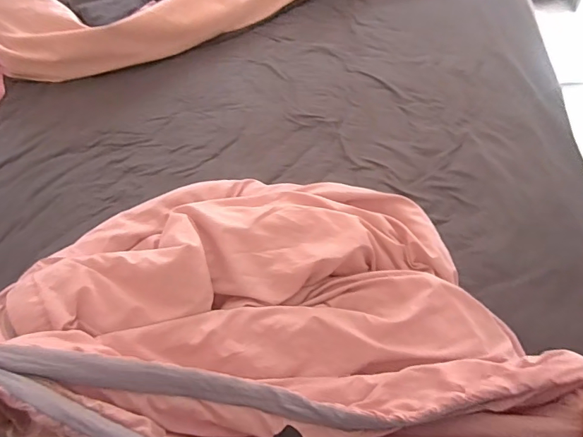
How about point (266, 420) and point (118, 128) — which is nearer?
point (266, 420)

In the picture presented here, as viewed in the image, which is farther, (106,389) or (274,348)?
(274,348)

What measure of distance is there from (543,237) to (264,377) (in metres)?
0.70

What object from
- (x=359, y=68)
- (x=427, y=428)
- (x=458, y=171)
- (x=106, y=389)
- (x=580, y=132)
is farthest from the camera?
(x=580, y=132)

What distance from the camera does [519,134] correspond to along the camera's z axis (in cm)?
114.7

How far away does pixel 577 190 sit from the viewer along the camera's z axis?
1.07m

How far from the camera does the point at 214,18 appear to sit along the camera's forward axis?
1269 millimetres

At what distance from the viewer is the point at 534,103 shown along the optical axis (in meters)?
1.20

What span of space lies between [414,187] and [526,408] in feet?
1.98

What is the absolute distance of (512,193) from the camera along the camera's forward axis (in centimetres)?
109.6

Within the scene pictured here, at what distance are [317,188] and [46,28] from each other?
2.596 ft

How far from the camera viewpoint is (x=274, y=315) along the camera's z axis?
83.6 centimetres

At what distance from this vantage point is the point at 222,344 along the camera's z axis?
79.0 cm

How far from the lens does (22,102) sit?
3.905 ft

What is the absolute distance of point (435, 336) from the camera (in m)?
0.81

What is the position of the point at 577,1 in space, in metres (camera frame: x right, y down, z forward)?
(1.357, -1.014, 2.283)

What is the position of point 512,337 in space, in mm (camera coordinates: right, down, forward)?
(419, 230, 843)

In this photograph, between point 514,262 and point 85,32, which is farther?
point 85,32

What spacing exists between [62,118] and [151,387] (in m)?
0.82

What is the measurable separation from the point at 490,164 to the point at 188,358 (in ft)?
2.80

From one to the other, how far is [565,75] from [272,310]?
226.8 cm

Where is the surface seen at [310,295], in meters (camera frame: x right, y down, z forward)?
(0.037, 0.157, 0.887)

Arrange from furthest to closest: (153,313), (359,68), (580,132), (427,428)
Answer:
(580,132)
(359,68)
(153,313)
(427,428)
